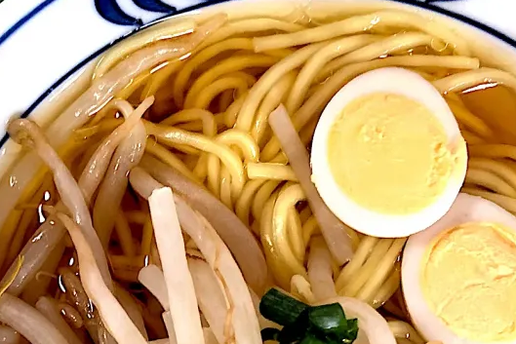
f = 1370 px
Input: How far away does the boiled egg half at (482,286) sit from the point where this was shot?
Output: Approximately 22.2 cm
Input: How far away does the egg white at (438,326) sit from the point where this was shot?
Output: Approximately 22.3 cm
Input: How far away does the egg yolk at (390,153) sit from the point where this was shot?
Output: Approximately 22.3 cm
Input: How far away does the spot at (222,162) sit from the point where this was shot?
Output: Approximately 22.9 cm
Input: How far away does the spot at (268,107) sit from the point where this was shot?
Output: Approximately 23.3 cm
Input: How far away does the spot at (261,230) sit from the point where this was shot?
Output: Approximately 23.0 cm
